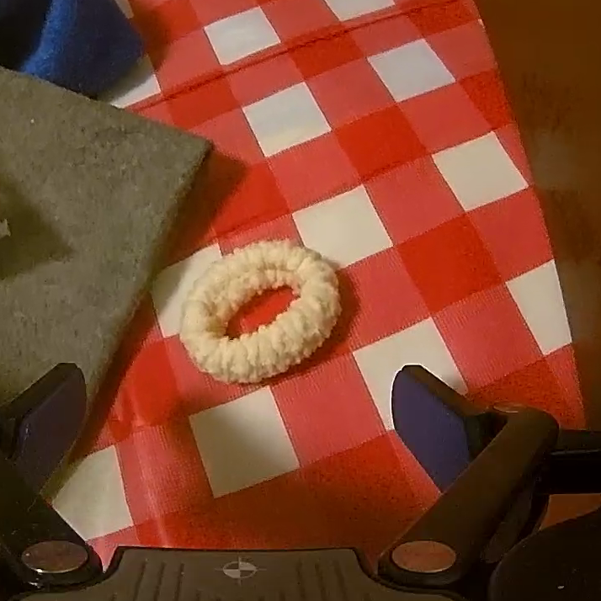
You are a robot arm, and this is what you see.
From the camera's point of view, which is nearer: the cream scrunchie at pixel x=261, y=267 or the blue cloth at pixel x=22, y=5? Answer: The cream scrunchie
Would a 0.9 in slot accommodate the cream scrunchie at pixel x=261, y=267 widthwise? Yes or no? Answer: No
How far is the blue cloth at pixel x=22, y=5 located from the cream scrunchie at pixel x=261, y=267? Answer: Approx. 5.4 in
